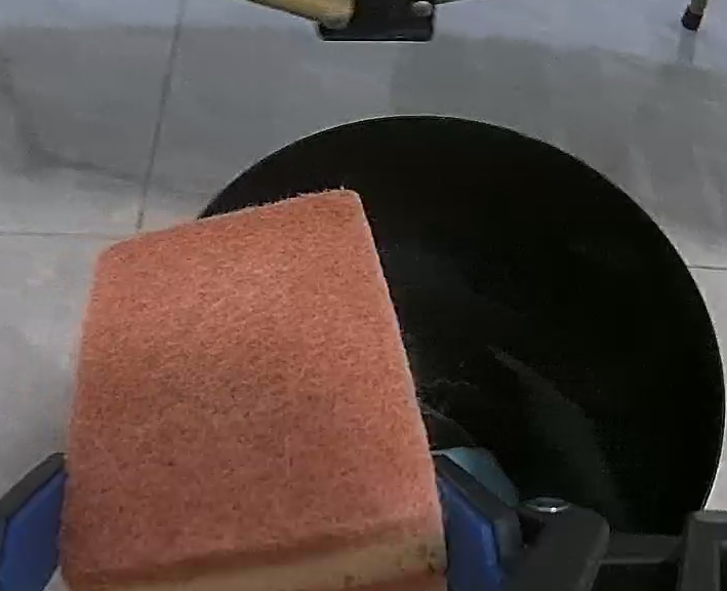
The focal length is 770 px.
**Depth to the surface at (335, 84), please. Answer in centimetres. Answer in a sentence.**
The surface at (335, 84) lies at roughly 70.7 centimetres from the camera.

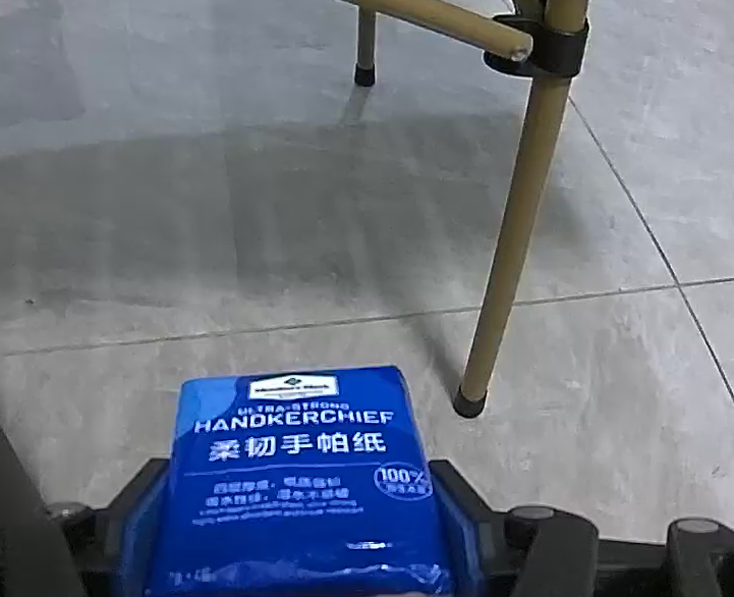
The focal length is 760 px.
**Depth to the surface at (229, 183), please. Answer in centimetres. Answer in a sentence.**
The surface at (229, 183) lies at roughly 71.8 centimetres from the camera.

